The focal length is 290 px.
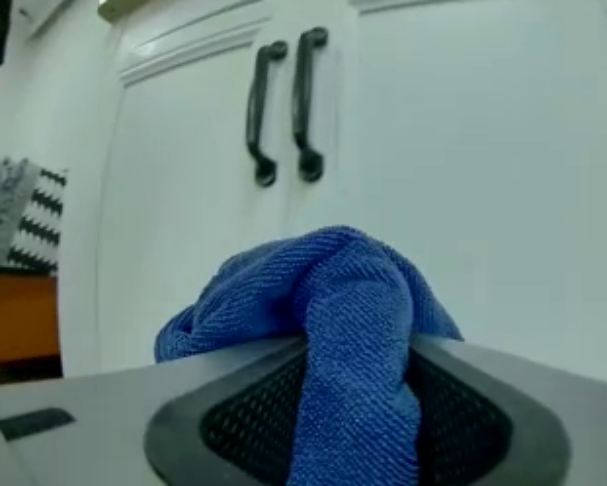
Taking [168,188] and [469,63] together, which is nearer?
[469,63]

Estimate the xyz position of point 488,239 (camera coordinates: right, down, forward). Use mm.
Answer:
(99, 1, 140)

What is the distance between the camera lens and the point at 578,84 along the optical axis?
0.110m

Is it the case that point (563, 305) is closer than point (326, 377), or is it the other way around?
point (326, 377)

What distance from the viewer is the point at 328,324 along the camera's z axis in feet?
0.298

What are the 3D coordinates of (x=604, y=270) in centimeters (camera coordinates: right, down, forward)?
(15.7, 2.3, 11.0)

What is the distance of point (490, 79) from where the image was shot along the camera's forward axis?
136 millimetres

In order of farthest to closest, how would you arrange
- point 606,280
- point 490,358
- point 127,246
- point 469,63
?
1. point 127,246
2. point 469,63
3. point 606,280
4. point 490,358

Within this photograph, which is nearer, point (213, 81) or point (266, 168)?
point (266, 168)

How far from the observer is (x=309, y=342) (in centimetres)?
9.4

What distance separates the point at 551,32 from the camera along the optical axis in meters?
0.115

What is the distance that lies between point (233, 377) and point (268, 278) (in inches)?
1.27

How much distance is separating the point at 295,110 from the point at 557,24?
188 mm

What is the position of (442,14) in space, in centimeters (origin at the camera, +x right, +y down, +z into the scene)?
(9.1, -15.6, 14.8)

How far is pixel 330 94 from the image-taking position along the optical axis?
0.181 m

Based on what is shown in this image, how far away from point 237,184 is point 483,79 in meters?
0.184

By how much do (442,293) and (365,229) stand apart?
5.7 cm

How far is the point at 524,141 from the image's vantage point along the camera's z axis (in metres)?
0.129

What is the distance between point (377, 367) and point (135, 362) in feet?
0.875

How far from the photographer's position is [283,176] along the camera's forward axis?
0.196 metres

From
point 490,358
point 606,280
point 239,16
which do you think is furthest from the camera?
point 239,16

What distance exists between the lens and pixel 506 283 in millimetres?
135

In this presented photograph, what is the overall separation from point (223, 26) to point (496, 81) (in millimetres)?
248
